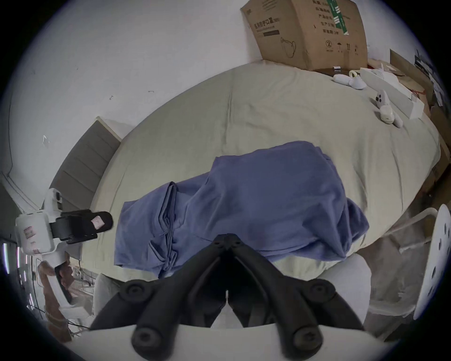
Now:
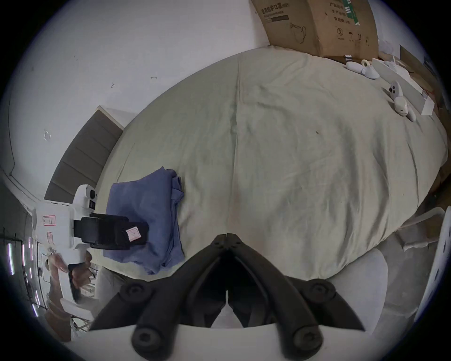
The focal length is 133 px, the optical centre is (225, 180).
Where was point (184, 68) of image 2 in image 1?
[180, 83]
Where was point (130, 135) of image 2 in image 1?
[128, 148]
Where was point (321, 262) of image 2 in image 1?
[302, 267]
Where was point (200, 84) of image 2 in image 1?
[195, 101]
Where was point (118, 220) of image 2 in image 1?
moved
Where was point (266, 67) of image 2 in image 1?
[256, 84]
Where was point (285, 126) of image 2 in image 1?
[271, 145]
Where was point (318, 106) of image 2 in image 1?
[303, 124]
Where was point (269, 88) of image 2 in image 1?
[258, 107]
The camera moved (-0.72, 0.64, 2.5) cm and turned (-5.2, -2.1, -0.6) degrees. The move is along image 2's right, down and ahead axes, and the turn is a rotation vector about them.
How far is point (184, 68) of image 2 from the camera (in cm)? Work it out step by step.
In image 1: (180, 83)
Lens distortion: too large to triangulate
Estimated depth ≈ 75.0 cm
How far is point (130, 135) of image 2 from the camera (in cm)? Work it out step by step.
In image 1: (128, 148)
Lens distortion: too large to triangulate
Estimated depth ≈ 63.4 cm
